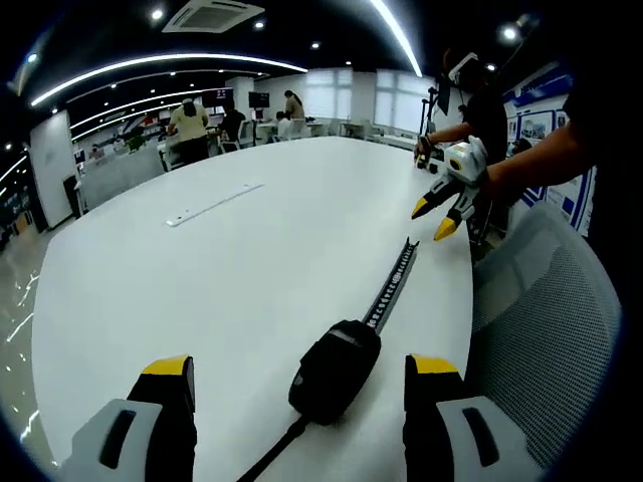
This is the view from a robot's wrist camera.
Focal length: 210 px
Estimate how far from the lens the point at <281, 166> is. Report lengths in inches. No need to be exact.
31 in
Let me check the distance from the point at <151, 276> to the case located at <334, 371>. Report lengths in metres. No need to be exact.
0.32 m
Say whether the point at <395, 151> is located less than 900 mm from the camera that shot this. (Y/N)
N
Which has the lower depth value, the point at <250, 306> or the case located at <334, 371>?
The case located at <334, 371>
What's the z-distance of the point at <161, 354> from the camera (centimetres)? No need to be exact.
18 cm
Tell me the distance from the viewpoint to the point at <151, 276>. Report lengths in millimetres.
279 mm
